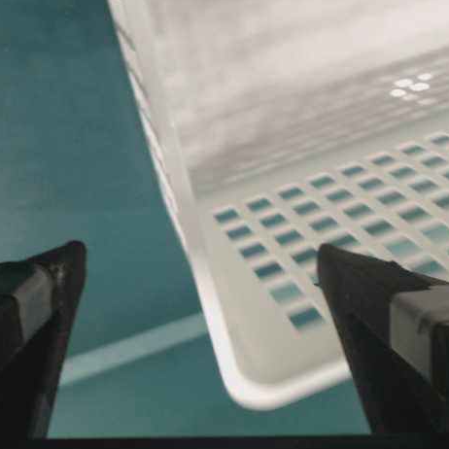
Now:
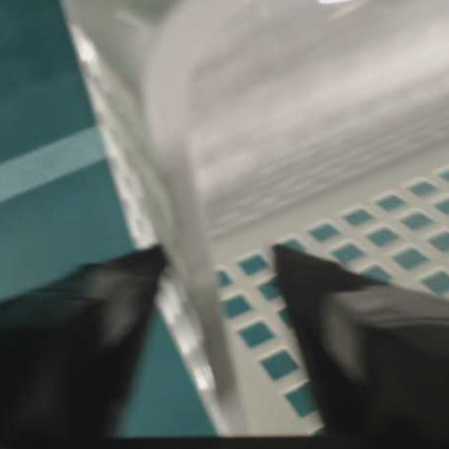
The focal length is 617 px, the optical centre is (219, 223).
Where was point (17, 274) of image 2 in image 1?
[127, 403]
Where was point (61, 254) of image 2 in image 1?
[158, 391]
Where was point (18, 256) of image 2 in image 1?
[130, 391]
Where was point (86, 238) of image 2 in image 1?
[176, 382]
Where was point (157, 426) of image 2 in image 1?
out of view
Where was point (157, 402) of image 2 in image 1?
out of view
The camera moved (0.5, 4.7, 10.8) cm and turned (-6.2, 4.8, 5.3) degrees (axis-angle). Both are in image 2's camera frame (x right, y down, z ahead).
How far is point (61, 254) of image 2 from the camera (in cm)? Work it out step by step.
In image 1: (158, 391)
Lens distortion: small
With the camera's turn undone = (158, 391) rotated by (6.2, -4.8, -5.3) degrees = (120, 330)
Shift in y = 330 − 254 = 76 px
Pixels from centre = 330 − 223 = 107 px
Depth = (focal length × move down − pixels from centre × move ahead) / shift = (617 × 4.7 − 107 × 10.8) / 76 = (2899.9 − 1155.6) / 76 = 1744.3 / 76 = 23.0 cm
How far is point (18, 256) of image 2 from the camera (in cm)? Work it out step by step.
In image 1: (130, 391)
Lens distortion: small
With the camera's turn undone = (130, 391) rotated by (6.2, -4.8, -5.3) degrees = (92, 333)
Shift in y = 333 − 256 = 77 px
Pixels from centre = 333 − 223 = 110 px
Depth = (focal length × move down − pixels from centre × move ahead) / shift = (617 × 4.7 − 110 × 10.8) / 77 = (2899.9 − 1188) / 77 = 1711.9 / 77 = 22.2 cm
